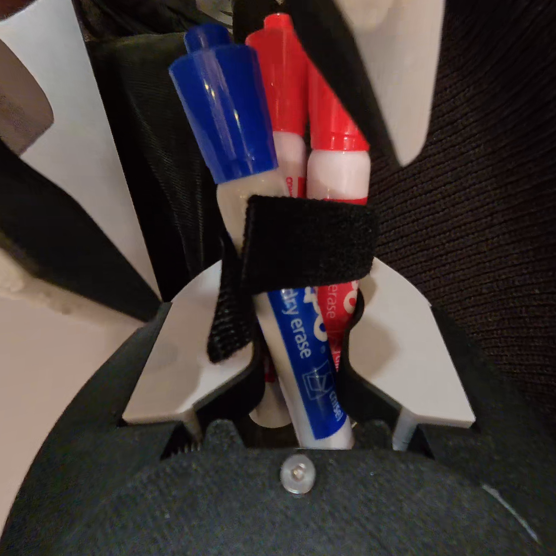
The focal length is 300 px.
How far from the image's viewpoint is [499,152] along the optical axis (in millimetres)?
130

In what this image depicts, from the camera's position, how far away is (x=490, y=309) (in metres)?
0.151

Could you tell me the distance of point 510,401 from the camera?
0.203ft

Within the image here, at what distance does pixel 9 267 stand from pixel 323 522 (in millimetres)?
56

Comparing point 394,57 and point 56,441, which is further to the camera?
point 56,441

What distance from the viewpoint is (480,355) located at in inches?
2.85

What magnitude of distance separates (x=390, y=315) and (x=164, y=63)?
0.261 meters

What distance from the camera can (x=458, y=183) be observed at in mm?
144

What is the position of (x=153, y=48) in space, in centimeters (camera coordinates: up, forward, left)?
(17.9, 23.8, 9.5)

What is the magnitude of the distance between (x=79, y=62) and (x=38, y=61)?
18 mm

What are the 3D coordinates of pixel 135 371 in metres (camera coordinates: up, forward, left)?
(-0.022, 0.075, 0.033)

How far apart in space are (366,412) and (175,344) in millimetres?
51

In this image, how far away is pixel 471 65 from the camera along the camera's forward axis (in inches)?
5.11

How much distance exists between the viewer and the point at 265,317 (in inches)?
3.13

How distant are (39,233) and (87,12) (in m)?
0.961

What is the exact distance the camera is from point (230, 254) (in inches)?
2.95

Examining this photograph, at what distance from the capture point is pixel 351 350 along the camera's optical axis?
0.076 metres

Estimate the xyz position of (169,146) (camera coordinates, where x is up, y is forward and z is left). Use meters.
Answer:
(0.097, 0.224, 0.078)
